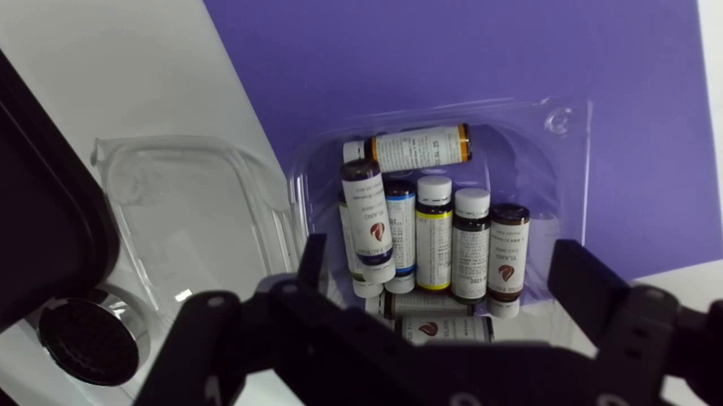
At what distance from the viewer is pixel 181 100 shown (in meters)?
0.28

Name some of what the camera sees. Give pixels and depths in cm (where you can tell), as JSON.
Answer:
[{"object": "clear lid", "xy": [186, 225]}, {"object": "yellow-banded bottle", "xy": [434, 243], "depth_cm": 26.7}, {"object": "clear plastic tub", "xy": [585, 164]}]

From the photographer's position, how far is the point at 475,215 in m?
0.26

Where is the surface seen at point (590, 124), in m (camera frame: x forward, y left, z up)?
(0.250, -0.136, 0.049)

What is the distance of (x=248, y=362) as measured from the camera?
4.49 inches

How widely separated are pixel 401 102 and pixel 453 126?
3.9cm

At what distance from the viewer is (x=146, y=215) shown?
0.32m

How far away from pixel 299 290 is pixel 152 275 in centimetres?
28.1

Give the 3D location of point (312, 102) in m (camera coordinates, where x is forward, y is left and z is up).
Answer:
(0.271, 0.033, 0.067)

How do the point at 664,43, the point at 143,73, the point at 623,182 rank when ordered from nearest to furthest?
the point at 664,43
the point at 623,182
the point at 143,73

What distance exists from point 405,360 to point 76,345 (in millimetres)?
363

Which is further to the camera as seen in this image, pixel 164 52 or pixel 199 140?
pixel 199 140

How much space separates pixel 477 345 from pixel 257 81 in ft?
0.75

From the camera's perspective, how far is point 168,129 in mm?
294

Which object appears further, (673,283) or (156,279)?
(156,279)

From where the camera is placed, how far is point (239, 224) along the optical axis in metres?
0.32

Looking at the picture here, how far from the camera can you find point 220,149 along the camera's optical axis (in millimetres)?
294

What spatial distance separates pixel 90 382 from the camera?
350mm
